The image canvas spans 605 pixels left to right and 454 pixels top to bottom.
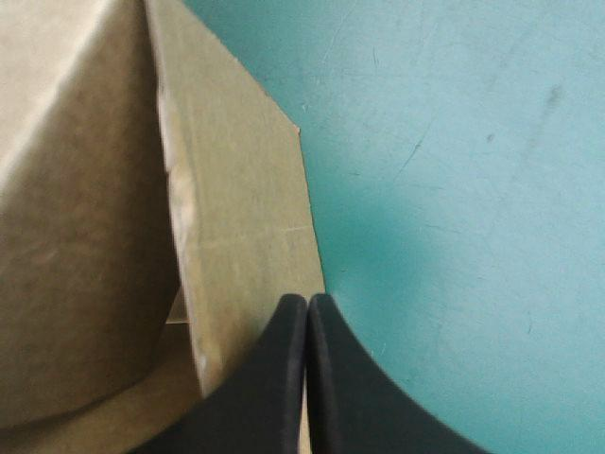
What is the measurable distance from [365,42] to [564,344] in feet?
0.63

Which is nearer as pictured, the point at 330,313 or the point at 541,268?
the point at 330,313

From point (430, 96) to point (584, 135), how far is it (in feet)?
0.26

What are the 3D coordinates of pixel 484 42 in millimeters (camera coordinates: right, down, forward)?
(97, -86, 248)

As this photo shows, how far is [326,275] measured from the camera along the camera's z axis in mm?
263

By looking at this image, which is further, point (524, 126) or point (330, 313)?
point (524, 126)

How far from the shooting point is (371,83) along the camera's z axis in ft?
0.85

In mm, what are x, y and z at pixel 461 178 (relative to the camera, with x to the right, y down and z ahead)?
(86, -14, 252)

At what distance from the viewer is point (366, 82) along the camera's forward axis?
0.848 ft

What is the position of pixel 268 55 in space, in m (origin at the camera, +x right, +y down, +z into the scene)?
(-0.018, -0.085, 0.267)

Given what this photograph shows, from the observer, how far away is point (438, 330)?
255 millimetres

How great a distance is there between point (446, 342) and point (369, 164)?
106 millimetres

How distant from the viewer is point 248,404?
0.07 meters

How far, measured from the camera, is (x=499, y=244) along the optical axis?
0.25m

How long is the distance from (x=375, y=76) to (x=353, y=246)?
95 mm

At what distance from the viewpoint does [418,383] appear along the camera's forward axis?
257 mm

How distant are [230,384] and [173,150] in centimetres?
4.8

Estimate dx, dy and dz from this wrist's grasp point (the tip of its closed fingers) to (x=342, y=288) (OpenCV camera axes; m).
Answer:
(0.022, 0.015, 0.141)

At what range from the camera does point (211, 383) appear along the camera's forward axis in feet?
0.31

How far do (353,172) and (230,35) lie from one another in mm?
106

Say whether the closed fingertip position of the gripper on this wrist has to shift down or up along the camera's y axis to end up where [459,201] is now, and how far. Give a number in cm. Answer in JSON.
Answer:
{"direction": "up", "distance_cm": 3.4}

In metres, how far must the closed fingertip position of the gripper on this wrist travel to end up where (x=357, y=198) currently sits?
0.15

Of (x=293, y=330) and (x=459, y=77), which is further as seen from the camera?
(x=459, y=77)

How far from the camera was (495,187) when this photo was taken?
250 mm

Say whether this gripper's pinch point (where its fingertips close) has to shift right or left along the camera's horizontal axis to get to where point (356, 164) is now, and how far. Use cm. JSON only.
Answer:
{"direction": "right", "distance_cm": 3.0}
